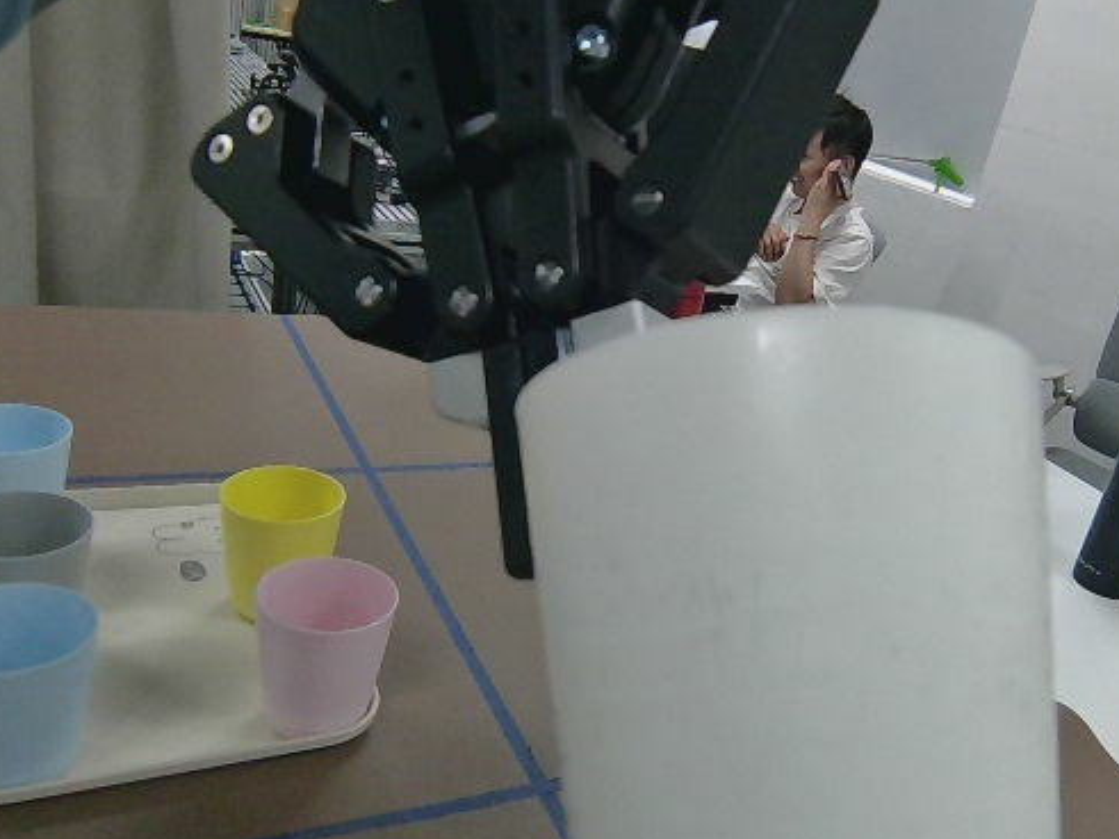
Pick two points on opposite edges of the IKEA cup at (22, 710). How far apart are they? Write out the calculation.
Real size ≈ 9.9 cm
Edge pixels: (22, 584), (22, 785)
Size in the image = 785 − 584 = 201 px
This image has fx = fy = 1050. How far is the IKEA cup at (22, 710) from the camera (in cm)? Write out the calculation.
Depth = focal length × real size / size in the image = 1050 × 9.9 / 201 = 51.7 cm
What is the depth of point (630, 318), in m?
0.171
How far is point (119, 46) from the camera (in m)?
1.522
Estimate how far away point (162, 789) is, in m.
0.544
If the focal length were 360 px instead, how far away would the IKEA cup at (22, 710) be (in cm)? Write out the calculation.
Depth = focal length × real size / size in the image = 360 × 9.9 / 201 = 17.7 cm
